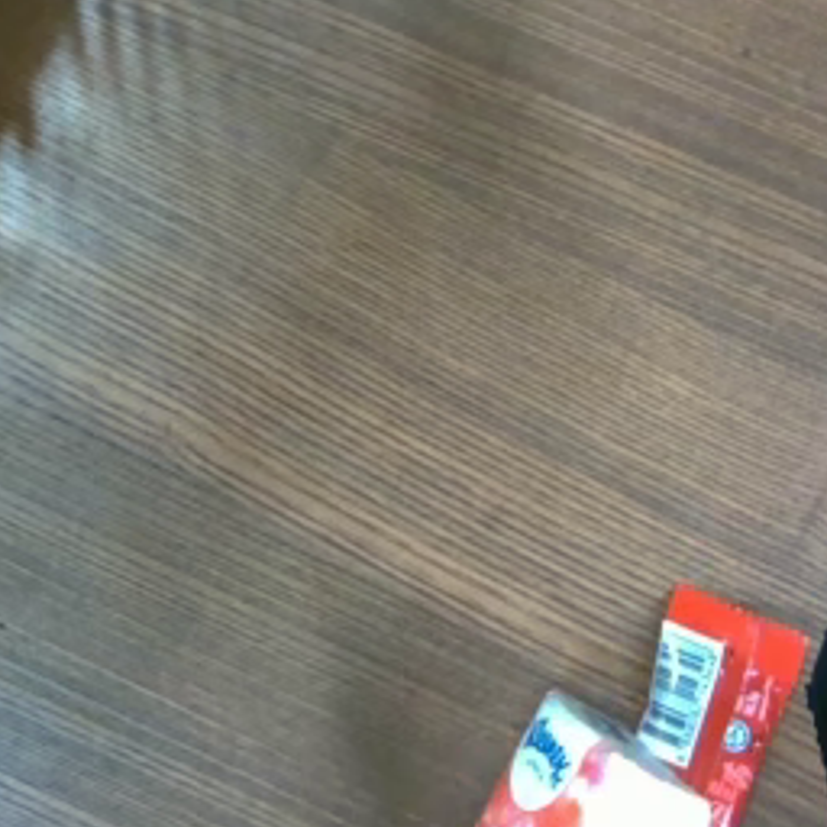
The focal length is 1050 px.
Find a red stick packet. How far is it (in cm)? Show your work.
Position in the image: (728, 670)
Edges: (646, 712), (760, 758)
Span in pixels = √((760 − 646)² + (758 − 712)²) = 123 px
Real span ≈ 3.0 cm
Distance from the camera = focal length × real span / span in pixels = 1050 × 3.0 / 123 = 25.6 cm
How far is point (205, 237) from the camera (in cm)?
28.9
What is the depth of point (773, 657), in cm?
27.2
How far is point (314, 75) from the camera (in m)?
0.293
